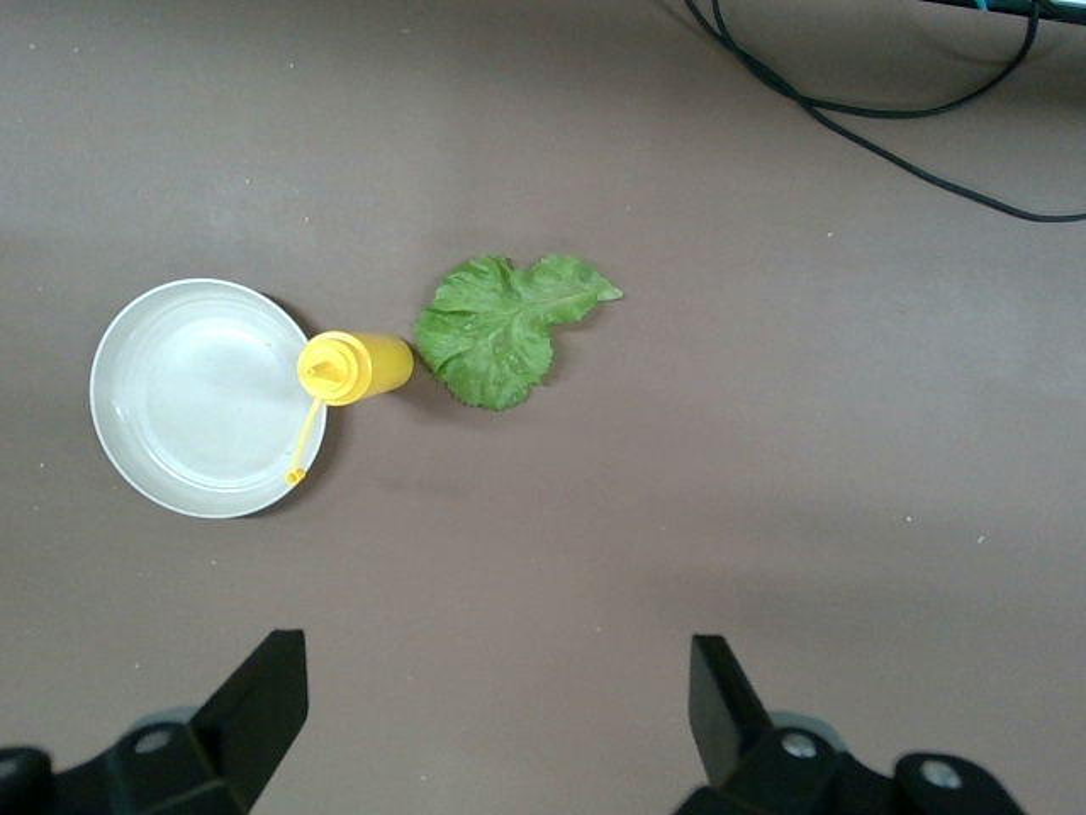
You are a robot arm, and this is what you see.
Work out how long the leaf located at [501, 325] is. 14.6 centimetres
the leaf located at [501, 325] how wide 10.4 centimetres
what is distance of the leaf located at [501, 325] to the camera 54.0 centimetres
